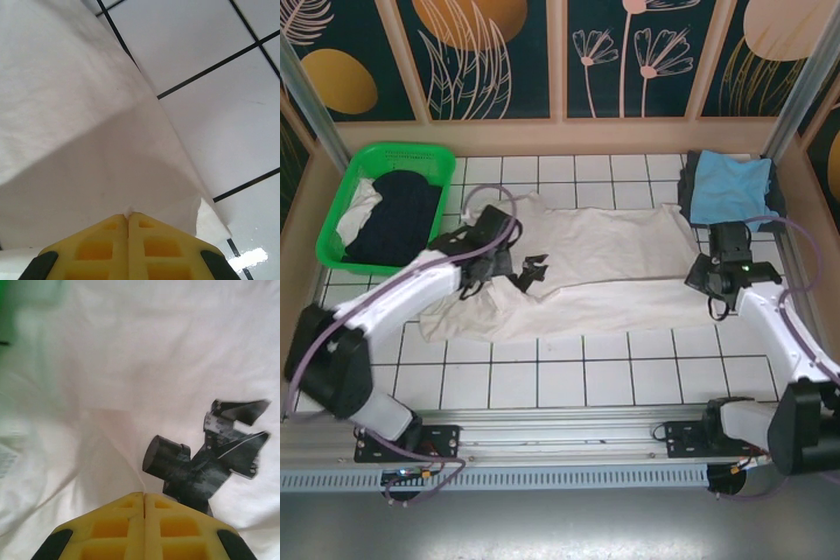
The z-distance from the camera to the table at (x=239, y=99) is 20 centimeters.
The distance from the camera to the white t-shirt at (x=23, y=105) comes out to 22 centimeters.
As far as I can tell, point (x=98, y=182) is 21 centimeters from the camera.
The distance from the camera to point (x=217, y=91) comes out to 20 centimeters.
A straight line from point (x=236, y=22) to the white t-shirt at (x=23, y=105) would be 21 centimeters long.
